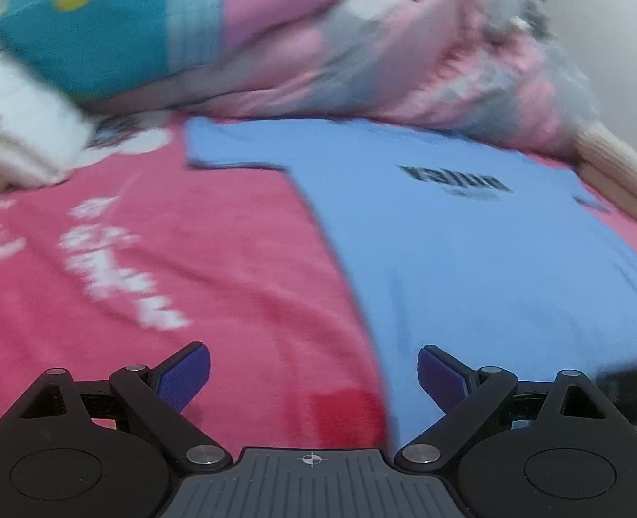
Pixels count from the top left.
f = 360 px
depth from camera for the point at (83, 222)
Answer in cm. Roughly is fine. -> About 25 centimetres.
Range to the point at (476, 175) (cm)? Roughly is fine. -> About 45 centimetres.
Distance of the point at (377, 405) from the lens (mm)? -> About 173 millimetres.
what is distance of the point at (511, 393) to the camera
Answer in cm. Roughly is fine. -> About 8 centimetres.
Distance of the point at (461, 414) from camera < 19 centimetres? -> Yes.
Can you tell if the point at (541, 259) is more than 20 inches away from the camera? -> No.
